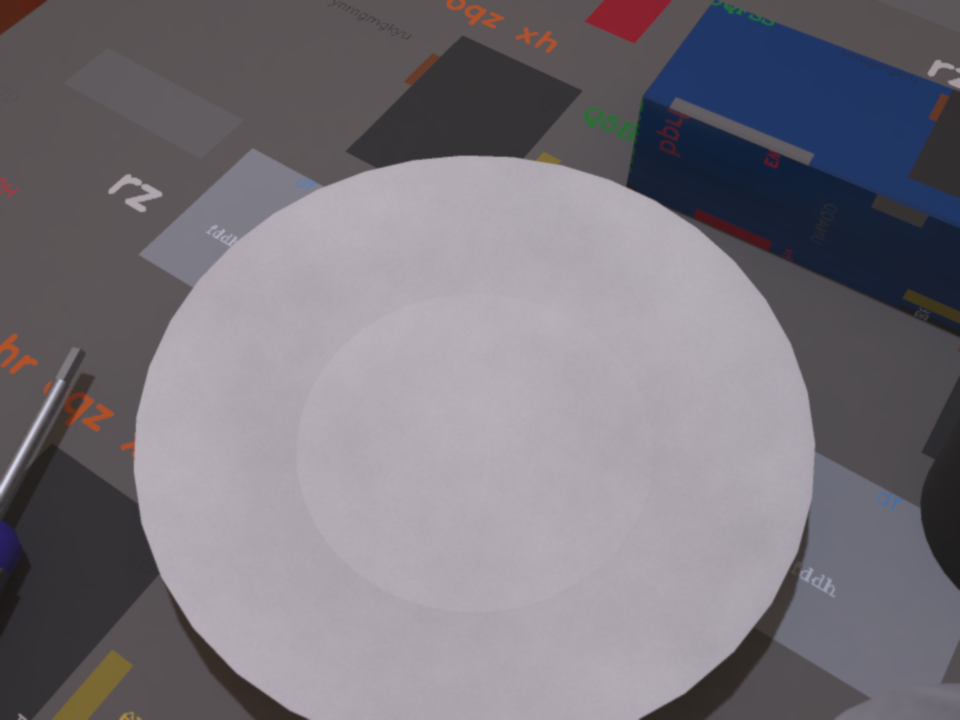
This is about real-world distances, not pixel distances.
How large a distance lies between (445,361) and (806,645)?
11.2 centimetres

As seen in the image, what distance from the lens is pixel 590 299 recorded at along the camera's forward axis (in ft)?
0.91

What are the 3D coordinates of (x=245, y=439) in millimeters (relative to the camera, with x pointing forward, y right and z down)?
(252, -58, 20)

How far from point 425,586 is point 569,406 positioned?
60 millimetres

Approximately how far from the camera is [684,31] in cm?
34.6

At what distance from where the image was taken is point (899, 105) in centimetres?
27.4

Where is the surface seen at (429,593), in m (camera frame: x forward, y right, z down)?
(0.237, -0.012, 0.054)

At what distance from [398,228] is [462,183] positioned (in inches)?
0.86

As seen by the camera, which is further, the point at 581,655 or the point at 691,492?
the point at 691,492

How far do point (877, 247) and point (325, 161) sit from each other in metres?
0.16

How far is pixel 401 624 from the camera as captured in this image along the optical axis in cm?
23.0

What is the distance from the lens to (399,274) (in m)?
0.28

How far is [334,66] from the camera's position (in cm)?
33.6

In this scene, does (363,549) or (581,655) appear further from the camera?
(363,549)

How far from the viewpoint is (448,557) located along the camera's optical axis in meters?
0.24

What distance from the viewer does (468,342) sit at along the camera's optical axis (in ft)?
0.90

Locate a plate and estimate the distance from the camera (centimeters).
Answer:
(474,449), 25.7 centimeters

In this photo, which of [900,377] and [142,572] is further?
[900,377]
